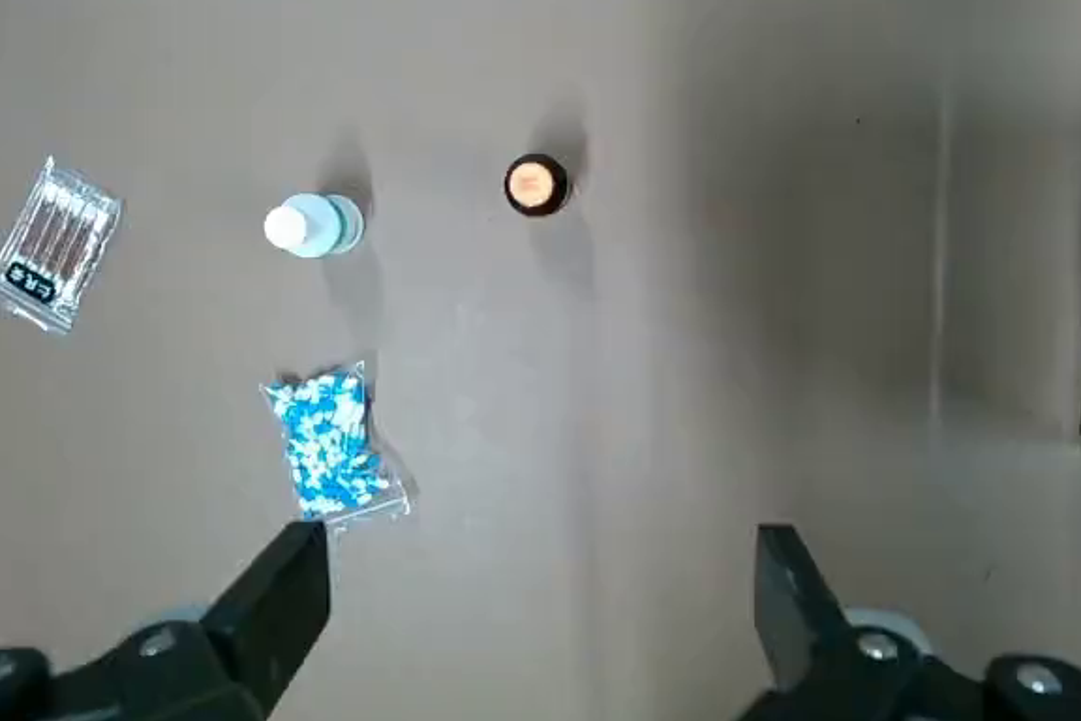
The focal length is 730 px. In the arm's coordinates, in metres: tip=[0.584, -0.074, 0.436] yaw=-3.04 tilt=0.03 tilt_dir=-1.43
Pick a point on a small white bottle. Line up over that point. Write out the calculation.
Small white bottle: at (312, 224)
Where the gripper would land: (584, 308)
Offset right in the picture ≈ -0.188 m
Offset up in the picture ≈ 0.068 m
Picture right, in the arm's axes = (cos(yaw), sin(yaw)) = (cos(-3.04), sin(-3.04)) = (-0.995, -0.101)
Picture up, in the arm's axes = (-sin(yaw), cos(yaw)) = (0.101, -0.995)
Move = offset right · picture right + offset up · picture up = -0.188 · (-0.995, -0.101) + 0.068 · (0.101, -0.995) = (0.194, -0.049) m
Target = tip + move = (0.584, -0.074) + (0.194, -0.049) = (0.778, -0.123) m
Length of the move = √(0.194² + (-0.049)²) = 0.200 m
Lined up before moving (within 0.02 m)? 0.200 ≥ 0.02, so no
